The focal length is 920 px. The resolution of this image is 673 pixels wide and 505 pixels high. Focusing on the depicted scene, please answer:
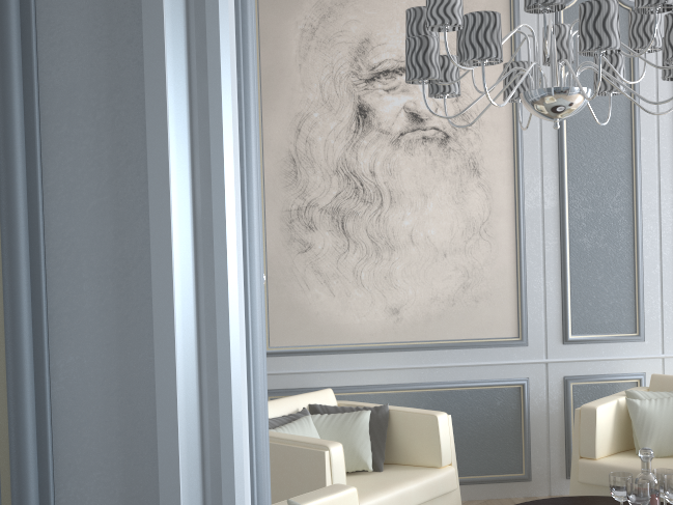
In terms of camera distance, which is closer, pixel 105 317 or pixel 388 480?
pixel 105 317

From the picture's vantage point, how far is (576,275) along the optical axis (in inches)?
175

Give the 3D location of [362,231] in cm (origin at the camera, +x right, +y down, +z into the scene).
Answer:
(12, -10, 438)

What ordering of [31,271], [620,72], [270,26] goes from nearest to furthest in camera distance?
[31,271] → [620,72] → [270,26]

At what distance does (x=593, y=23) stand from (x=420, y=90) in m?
1.86

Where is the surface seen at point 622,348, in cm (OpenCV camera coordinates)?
(140, 47, 447)

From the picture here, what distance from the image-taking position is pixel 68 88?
705mm

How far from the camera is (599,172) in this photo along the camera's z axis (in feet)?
14.6

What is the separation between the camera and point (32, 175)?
2.29ft

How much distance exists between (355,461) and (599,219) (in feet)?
5.71

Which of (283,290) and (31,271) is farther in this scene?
(283,290)

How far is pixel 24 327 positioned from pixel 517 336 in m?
3.92

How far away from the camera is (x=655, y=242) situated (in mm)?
4474

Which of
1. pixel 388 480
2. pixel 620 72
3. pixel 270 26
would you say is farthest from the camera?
pixel 270 26

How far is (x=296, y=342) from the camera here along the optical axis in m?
4.36

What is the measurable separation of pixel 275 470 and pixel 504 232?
173cm

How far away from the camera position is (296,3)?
4.35 m

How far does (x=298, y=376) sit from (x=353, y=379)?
0.26 meters

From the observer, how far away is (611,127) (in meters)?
4.45

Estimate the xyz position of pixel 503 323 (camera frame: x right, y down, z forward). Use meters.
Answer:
(0.81, 0.34, 4.43)

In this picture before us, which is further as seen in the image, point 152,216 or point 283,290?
point 283,290

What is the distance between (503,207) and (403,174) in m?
0.51

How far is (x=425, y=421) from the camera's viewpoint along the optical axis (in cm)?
376
